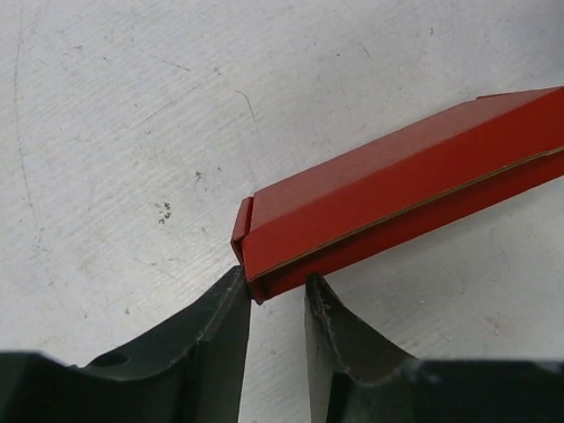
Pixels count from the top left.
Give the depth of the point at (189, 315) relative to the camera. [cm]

The camera is 10.0 centimetres from the point at (189, 315).

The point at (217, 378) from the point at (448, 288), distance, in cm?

Around 15.6 centimetres, point to point.

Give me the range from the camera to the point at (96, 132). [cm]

The camera is 24.4 centimetres from the point at (96, 132).

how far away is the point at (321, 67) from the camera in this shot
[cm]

Around 23.5 centimetres.

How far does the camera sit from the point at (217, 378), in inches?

Its depth is about 3.6 inches.

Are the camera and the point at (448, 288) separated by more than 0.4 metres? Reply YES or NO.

NO.

